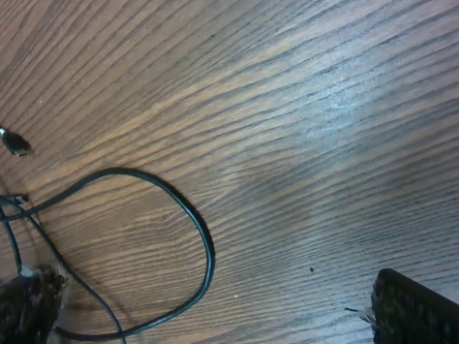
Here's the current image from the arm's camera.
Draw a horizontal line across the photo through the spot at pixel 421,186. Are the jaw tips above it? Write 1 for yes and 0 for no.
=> 0
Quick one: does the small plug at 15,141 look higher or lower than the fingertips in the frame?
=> higher
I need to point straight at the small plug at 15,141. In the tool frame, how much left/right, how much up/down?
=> left by 18.5 centimetres, down by 2.3 centimetres
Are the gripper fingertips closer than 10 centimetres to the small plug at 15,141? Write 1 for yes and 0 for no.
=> 0
